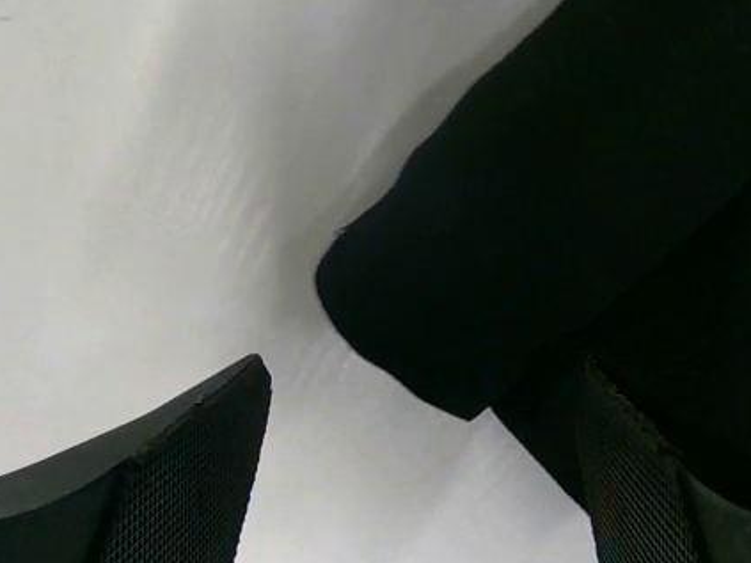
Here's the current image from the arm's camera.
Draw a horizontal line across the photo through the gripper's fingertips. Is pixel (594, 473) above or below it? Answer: below
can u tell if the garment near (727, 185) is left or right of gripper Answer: right
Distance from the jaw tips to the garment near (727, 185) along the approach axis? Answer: roughly 0.02 metres
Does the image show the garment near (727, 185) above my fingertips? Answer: yes
